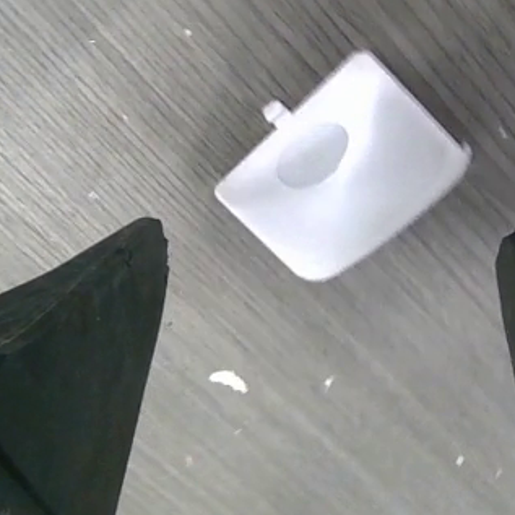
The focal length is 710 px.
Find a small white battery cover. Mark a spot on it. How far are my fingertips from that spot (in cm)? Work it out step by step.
Where the fingertips would meet: pixel (330, 234), depth ≈ 14.9 cm
Small white battery cover: pixel (343, 189), depth ≈ 15.6 cm
Forward = object depth − fingertip depth = 15.6 − 14.9 = 0.7 cm
Right of the fingertips ≈ 0.3 cm
Down from the fingertips ≈ -0.9 cm
Distance = √(forward² + right² + down²) = √(0.7² + 0.3² + (-0.9)²) = 1.2 cm
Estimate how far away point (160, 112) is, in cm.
15.5
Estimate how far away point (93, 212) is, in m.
0.170
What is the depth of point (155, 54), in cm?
14.9
